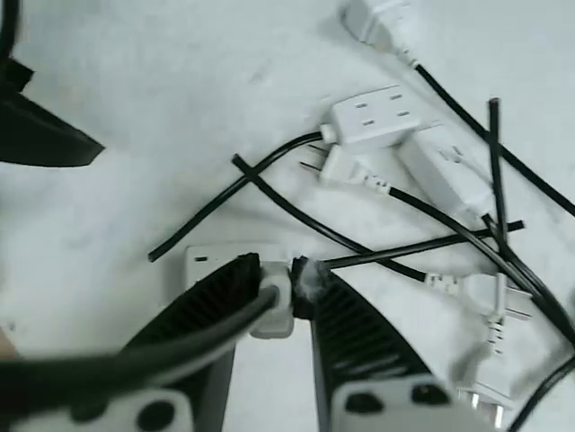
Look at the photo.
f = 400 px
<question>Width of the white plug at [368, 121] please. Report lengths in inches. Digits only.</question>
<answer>1.3</answer>
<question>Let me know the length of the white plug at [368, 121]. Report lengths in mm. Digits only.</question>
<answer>55</answer>
